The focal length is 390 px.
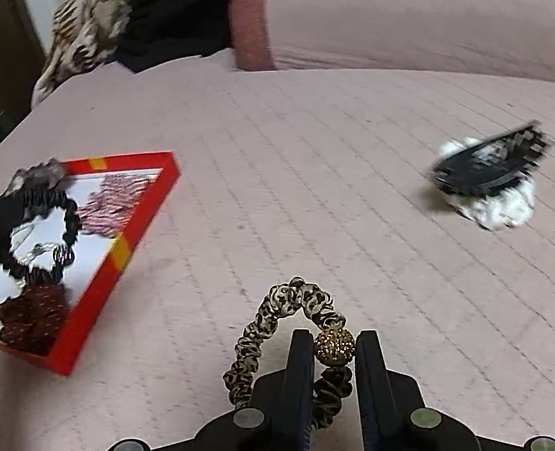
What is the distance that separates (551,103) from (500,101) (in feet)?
0.26

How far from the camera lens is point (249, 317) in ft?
0.94

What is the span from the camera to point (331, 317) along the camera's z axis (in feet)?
0.41

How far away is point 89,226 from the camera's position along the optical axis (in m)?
0.37

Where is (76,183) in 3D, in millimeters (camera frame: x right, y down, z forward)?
(-272, -57, 478)

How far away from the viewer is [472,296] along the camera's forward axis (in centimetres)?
25.7

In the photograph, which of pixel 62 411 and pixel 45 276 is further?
pixel 62 411

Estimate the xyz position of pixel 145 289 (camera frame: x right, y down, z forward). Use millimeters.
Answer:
(-117, 54, 328)

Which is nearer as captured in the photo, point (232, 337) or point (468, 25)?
point (232, 337)

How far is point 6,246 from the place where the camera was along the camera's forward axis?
0.18m

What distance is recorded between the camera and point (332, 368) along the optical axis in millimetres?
118

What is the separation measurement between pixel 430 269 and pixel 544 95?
372 millimetres

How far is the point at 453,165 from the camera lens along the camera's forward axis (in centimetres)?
28.8

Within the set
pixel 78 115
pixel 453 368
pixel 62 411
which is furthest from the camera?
pixel 78 115

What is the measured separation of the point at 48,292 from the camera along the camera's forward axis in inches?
11.88

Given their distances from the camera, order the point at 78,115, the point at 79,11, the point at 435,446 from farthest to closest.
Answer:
the point at 79,11 → the point at 78,115 → the point at 435,446

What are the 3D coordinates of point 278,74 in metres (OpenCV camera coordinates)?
(-0.004, -0.252, 0.622)

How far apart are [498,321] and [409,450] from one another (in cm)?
21.2

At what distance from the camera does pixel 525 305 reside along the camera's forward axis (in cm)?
23.8

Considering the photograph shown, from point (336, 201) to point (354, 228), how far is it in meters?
0.04

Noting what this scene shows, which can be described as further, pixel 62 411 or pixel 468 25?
pixel 468 25

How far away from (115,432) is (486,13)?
68.3cm

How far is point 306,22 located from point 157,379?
58.0 centimetres
